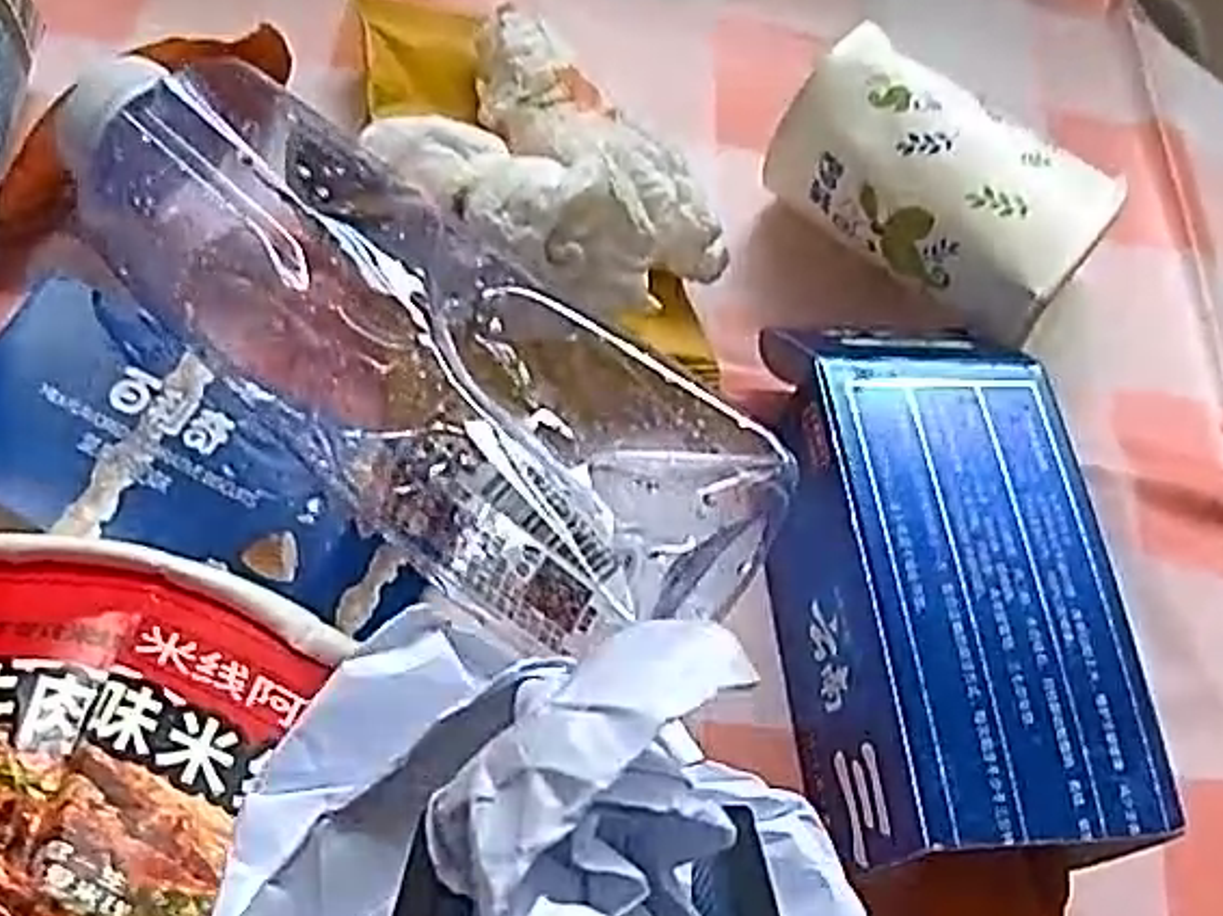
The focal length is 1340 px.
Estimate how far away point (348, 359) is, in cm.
24.1
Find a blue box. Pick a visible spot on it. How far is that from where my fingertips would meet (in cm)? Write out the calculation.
Where the fingertips would meet: pixel (584, 877), depth ≈ 13.1 cm
Blue box: pixel (966, 694), depth ≈ 24.6 cm
Forward = object depth - fingertip depth = 24.6 - 13.1 = 11.5 cm
Right of the fingertips ≈ 7.3 cm
Down from the fingertips ≈ -0.4 cm
Straight-line distance = √(forward² + right² + down²) = √(11.5² + 7.3² + (-0.4)²) = 13.6 cm
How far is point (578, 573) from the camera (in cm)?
21.6
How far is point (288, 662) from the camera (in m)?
0.226
